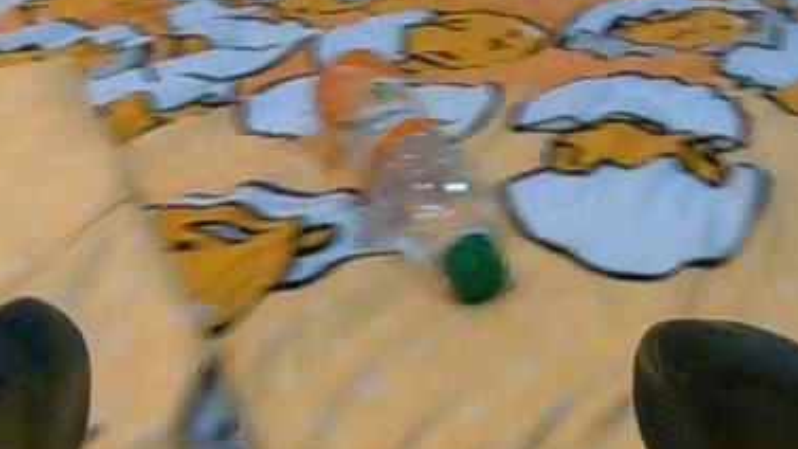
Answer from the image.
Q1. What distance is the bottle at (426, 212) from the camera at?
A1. I'd estimate 42.5 cm.

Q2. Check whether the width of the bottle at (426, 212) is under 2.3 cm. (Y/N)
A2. N

